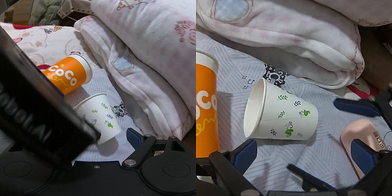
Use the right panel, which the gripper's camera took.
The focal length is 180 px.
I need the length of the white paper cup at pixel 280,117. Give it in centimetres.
At its longest, the white paper cup at pixel 280,117 measures roughly 9.5 cm.

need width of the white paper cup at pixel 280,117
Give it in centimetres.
The breadth of the white paper cup at pixel 280,117 is about 6.0 cm.

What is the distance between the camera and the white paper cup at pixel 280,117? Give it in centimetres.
The depth of the white paper cup at pixel 280,117 is 19.7 cm.

